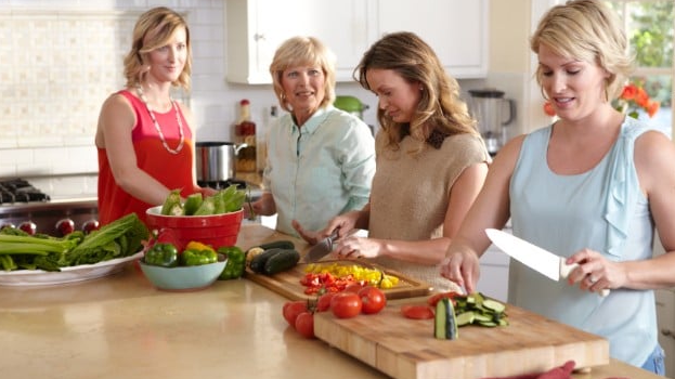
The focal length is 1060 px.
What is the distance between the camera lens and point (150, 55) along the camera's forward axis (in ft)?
12.5

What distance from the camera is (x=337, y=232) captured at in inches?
127

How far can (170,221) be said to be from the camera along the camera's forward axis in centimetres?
301

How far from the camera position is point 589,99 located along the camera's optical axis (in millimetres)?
2413

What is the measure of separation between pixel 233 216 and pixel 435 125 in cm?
64

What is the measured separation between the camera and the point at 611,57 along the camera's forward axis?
237cm

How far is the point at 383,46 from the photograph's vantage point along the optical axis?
120 inches

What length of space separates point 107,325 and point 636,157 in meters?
1.29

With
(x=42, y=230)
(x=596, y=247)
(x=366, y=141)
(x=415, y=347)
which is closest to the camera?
(x=415, y=347)

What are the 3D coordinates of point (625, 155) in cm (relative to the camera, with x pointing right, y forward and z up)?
(66, 242, 8)

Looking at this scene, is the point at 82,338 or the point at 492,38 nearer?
the point at 82,338

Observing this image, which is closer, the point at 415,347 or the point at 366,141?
the point at 415,347

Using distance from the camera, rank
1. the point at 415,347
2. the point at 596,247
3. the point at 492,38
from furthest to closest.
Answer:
the point at 492,38 > the point at 596,247 > the point at 415,347

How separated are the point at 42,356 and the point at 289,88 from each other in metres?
1.63

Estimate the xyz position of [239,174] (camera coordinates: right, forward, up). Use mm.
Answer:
(-510, 5548, 76)

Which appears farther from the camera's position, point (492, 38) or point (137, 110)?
point (492, 38)

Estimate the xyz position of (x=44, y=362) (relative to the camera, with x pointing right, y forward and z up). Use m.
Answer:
(-0.61, 2.22, -0.36)

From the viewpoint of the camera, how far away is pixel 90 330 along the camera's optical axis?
8.08 ft

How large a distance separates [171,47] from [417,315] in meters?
1.89

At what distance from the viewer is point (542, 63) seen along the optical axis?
2.43m

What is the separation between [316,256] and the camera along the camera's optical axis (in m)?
3.02

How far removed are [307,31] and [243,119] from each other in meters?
0.59

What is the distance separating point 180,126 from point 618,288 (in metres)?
2.06
